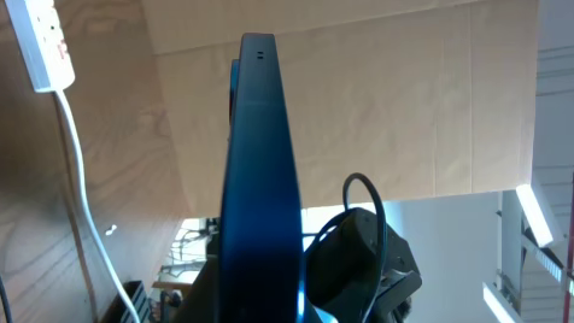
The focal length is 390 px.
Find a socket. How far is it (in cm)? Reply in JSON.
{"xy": [35, 21], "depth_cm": 43.1}
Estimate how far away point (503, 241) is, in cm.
351.3
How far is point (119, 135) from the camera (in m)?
0.659
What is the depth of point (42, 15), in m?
0.447
